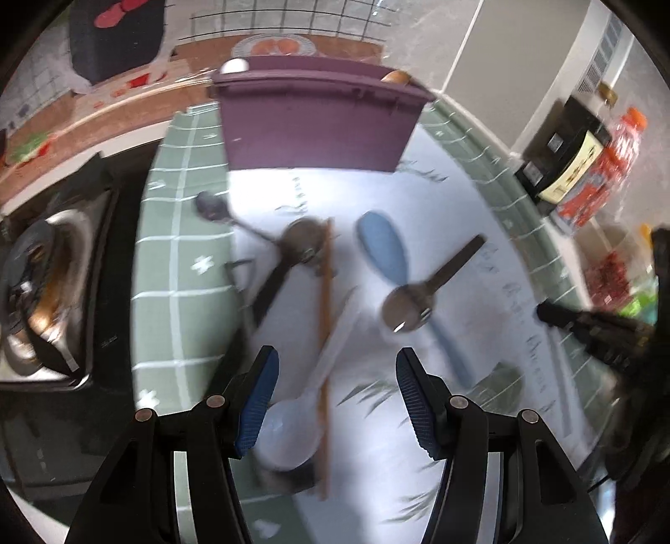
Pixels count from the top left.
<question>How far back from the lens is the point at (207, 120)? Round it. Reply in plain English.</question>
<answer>The z-distance from the camera to the point at (207, 120) is 0.27 m.</answer>
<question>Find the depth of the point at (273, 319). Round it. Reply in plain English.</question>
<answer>From the viewpoint of this photo, the point at (273, 319) is 0.17 m away.</answer>
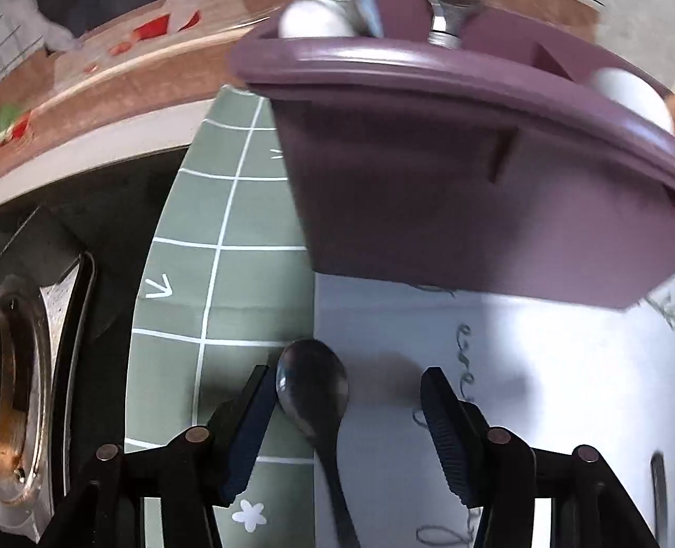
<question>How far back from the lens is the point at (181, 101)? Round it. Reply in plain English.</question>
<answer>The z-distance from the camera to the point at (181, 101) is 0.23 m.</answer>
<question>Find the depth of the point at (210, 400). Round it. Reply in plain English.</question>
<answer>From the viewpoint of this photo, the point at (210, 400) is 0.12 m away.</answer>
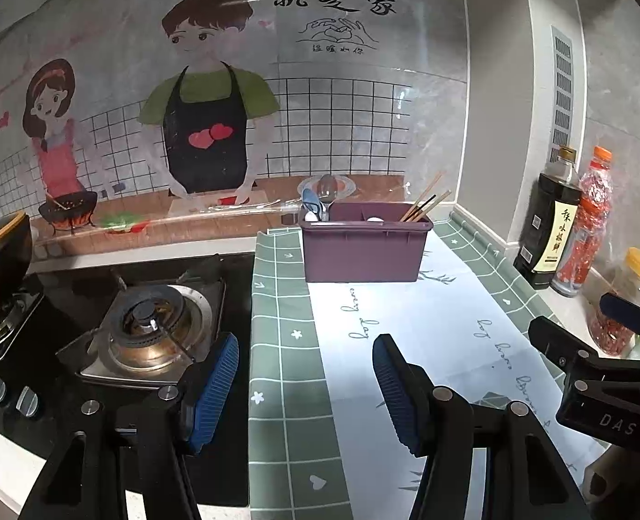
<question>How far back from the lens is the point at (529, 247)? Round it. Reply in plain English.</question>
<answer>The z-distance from the camera to the point at (529, 247) is 0.41 m.</answer>
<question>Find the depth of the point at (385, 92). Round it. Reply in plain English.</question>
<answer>From the viewpoint of this photo, the point at (385, 92) is 0.46 m away.</answer>
